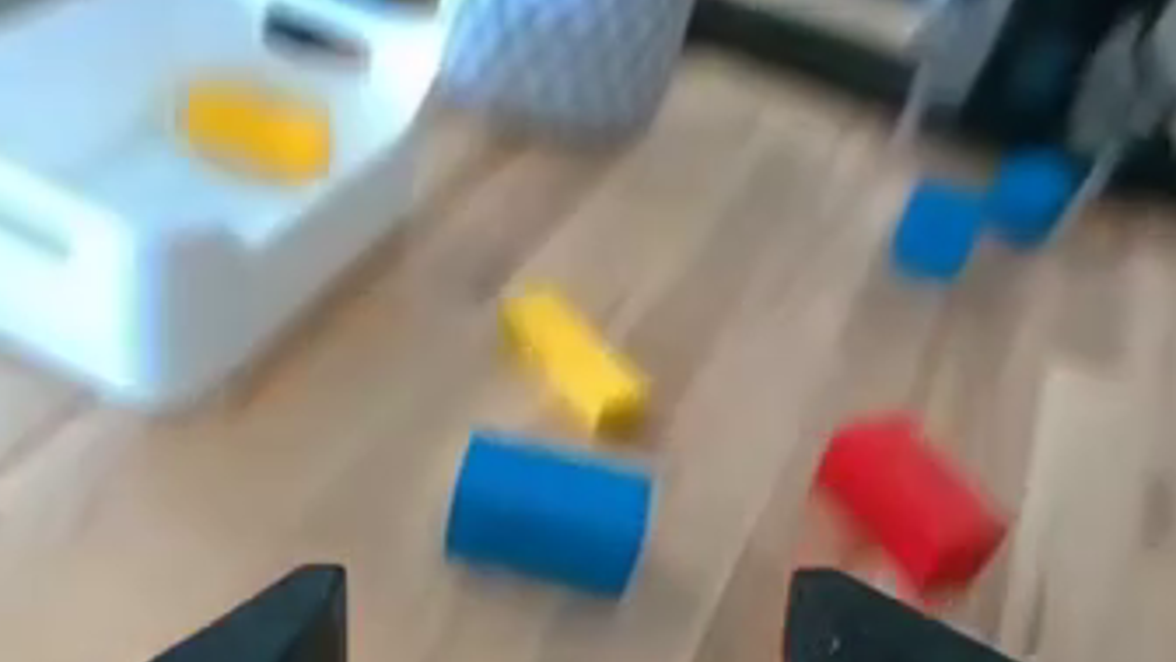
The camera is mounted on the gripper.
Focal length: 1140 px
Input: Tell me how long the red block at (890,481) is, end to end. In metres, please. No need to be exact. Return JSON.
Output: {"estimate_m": 0.07}
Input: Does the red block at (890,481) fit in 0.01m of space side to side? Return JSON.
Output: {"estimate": false}
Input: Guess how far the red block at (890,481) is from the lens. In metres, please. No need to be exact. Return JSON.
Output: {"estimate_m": 0.39}
